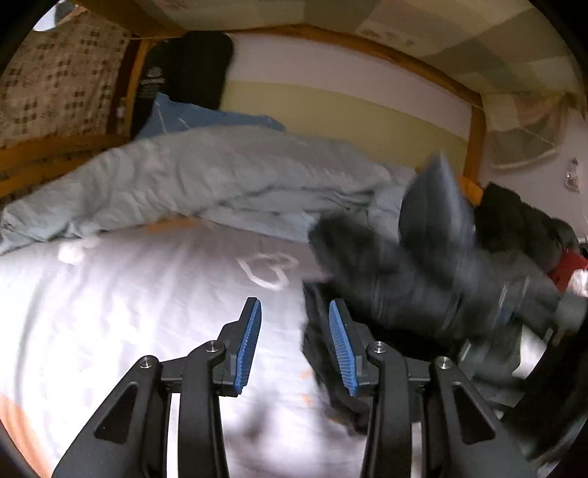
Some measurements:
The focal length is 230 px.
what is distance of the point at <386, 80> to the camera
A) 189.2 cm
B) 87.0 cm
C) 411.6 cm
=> B) 87.0 cm
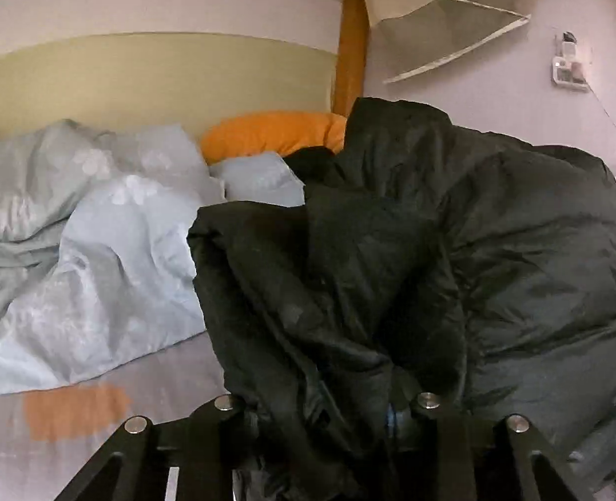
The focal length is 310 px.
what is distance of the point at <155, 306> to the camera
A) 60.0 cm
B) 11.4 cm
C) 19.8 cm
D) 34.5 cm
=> D) 34.5 cm
